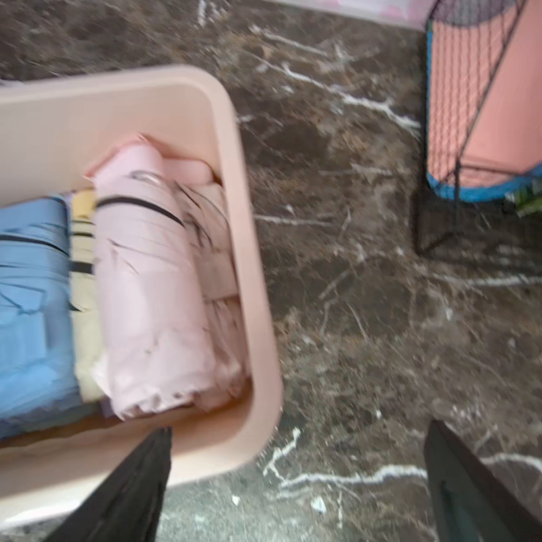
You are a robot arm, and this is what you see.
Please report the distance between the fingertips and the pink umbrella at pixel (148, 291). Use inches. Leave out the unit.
4.4
